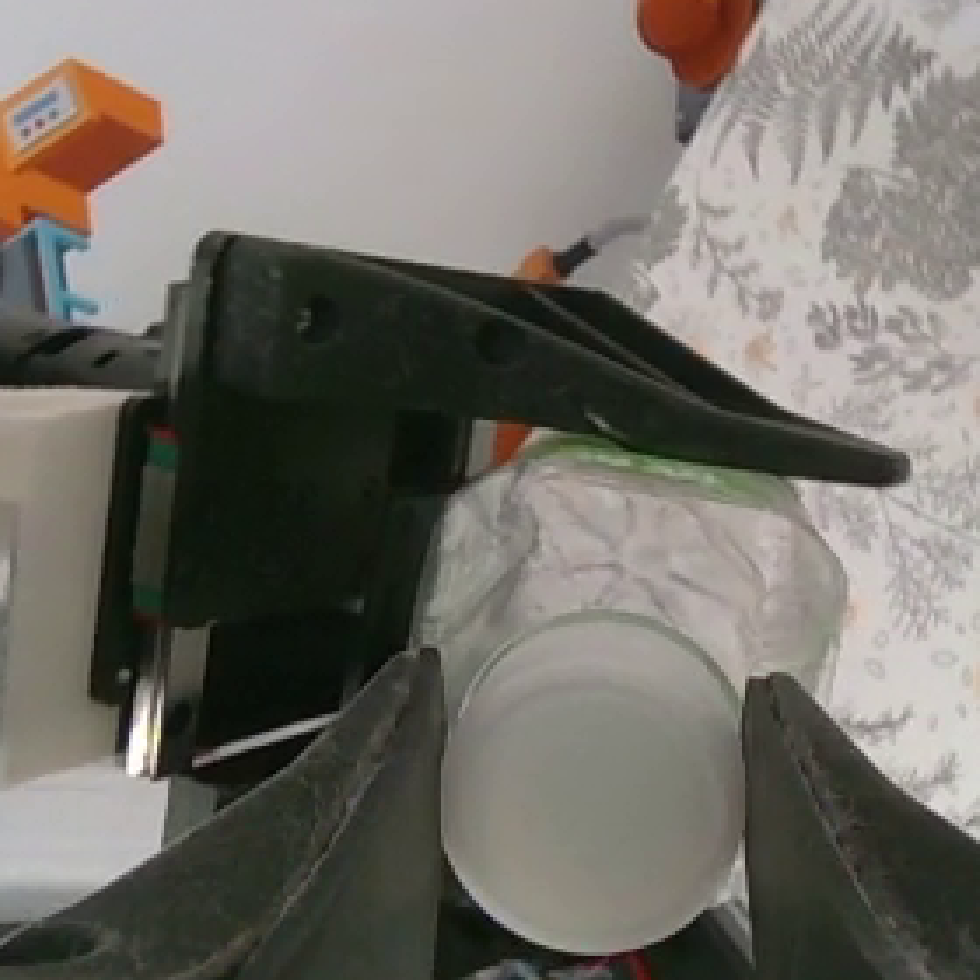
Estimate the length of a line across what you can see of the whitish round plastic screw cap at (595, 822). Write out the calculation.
True span ≈ 3.5 cm
Edges: (595, 614), (595, 953)
Apparent span = 953 − 614 = 339 px
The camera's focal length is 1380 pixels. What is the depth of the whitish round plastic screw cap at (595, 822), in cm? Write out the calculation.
Depth = focal length × true span ÷ apparent span = 1380 × 3.5 ÷ 339 = 14.2 cm
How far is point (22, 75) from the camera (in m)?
0.646
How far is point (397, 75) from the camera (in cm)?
72.6
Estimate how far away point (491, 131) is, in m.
0.763
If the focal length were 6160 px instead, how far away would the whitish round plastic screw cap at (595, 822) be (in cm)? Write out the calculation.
Depth = focal length × true span ÷ apparent span = 6160 × 3.5 ÷ 339 = 63.6 cm
